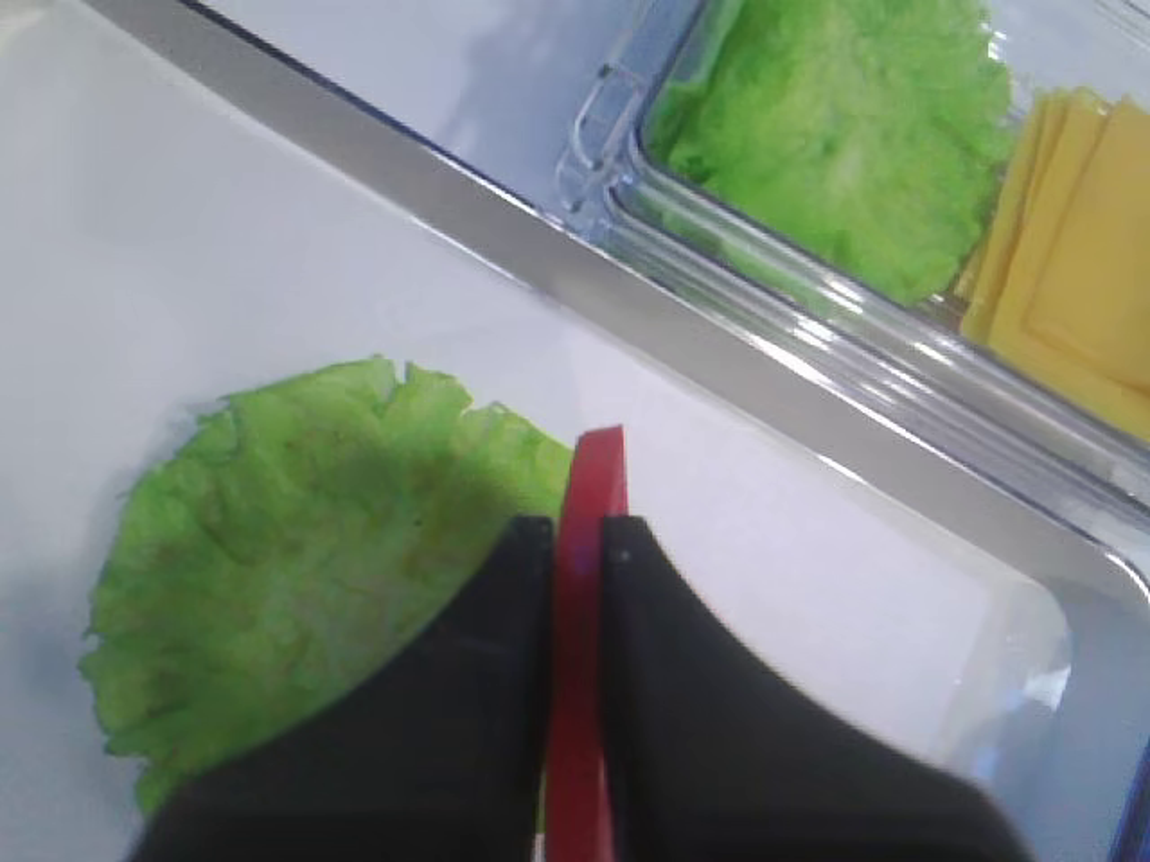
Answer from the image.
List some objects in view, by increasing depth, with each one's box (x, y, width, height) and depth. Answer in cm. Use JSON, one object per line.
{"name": "green lettuce leaf", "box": [81, 357, 489, 455], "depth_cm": 19.6}
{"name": "clear plastic container", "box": [559, 0, 591, 532], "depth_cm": 21.0}
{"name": "orange cheese slice", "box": [956, 95, 104, 246], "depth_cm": 23.4}
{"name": "green lettuce leaf", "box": [652, 0, 361, 303], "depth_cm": 23.4}
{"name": "orange cheese slice", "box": [1024, 99, 126, 294], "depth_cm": 23.6}
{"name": "orange cheese slice", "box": [988, 90, 121, 267], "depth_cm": 24.2}

